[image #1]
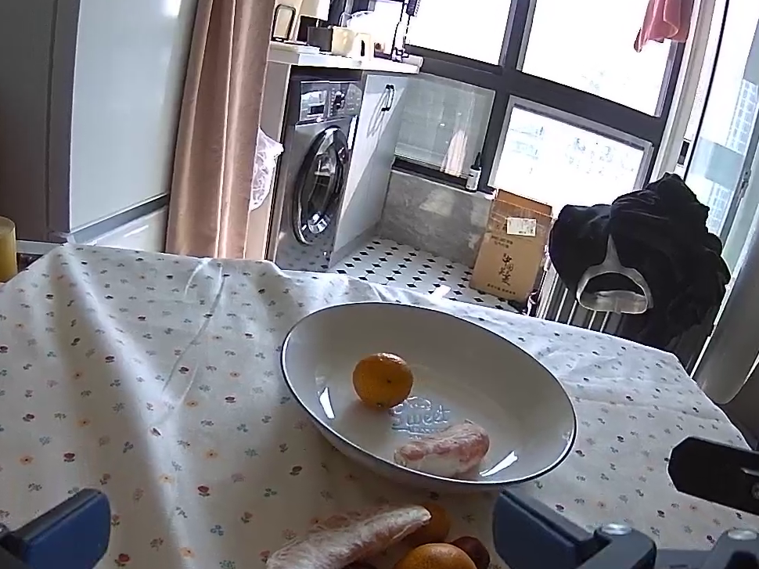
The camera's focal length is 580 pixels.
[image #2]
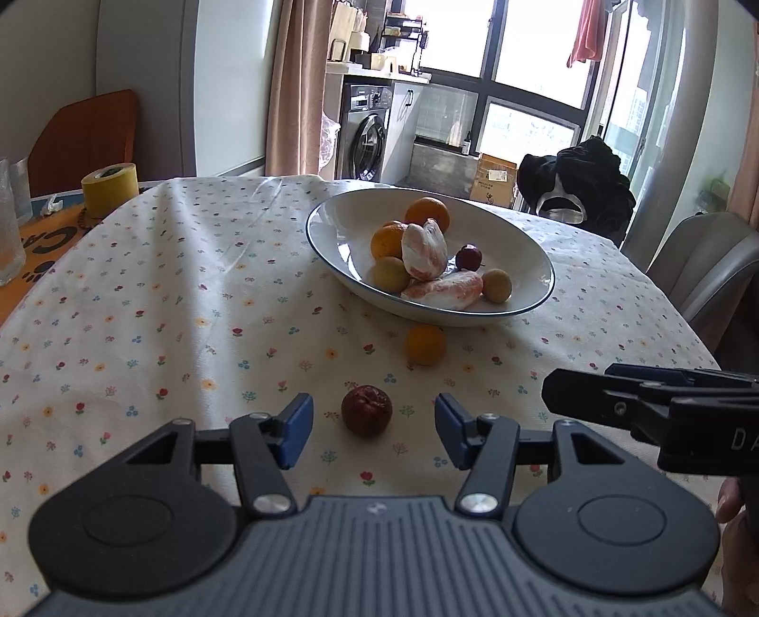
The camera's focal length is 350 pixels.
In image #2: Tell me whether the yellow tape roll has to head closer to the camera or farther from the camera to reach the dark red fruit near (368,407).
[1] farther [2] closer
2
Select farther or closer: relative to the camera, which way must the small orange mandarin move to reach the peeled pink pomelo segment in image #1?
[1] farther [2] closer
2
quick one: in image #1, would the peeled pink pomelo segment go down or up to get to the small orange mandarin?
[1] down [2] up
2
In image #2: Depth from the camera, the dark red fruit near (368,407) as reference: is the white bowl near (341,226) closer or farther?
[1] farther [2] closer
1
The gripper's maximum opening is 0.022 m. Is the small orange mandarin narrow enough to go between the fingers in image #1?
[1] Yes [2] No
2
